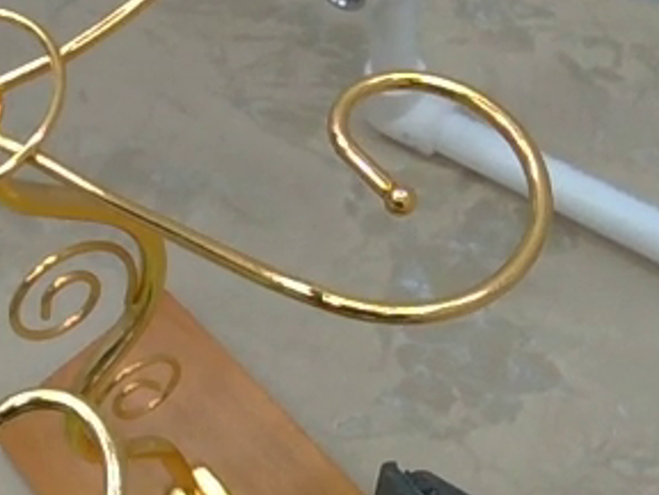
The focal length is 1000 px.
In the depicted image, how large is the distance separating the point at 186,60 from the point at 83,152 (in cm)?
9.3

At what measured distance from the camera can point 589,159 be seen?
58.6 cm

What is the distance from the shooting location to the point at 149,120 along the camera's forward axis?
2.056 ft

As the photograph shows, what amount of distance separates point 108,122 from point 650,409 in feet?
1.170

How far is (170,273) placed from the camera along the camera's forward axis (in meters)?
0.564

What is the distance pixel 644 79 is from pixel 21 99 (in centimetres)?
38.6

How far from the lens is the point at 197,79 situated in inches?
25.24

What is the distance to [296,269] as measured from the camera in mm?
559

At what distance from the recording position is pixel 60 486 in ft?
1.568

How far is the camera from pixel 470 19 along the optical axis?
2.131ft

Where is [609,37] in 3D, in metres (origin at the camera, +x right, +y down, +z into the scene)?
(0.164, -0.125, 0.632)

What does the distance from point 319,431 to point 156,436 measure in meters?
0.083

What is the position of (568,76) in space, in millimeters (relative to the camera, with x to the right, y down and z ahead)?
(137, -100, 618)

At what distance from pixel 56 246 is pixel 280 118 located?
0.158 meters

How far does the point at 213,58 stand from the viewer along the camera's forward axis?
0.650 meters

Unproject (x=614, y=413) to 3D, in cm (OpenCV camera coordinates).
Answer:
(13.5, 8.1, 50.3)

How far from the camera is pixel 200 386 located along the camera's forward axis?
50.2 centimetres
